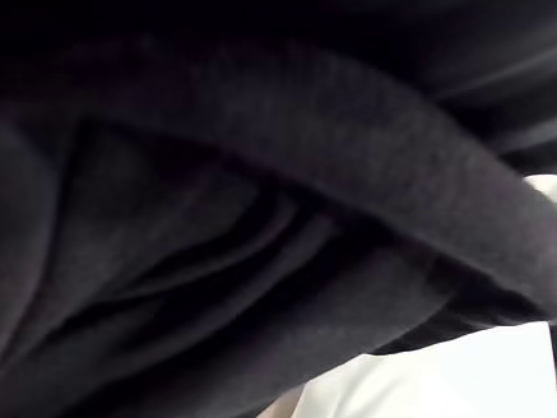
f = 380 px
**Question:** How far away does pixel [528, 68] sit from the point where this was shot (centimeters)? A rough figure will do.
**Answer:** Approximately 6 cm.

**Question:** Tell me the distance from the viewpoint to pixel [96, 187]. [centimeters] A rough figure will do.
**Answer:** Approximately 7 cm.

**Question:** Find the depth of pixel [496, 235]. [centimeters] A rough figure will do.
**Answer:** Approximately 8 cm.

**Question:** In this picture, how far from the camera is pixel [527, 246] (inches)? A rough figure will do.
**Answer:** Approximately 3 in.

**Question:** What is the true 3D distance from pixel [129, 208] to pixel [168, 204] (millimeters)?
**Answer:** Approximately 6 mm.

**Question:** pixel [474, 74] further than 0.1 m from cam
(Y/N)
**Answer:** N.

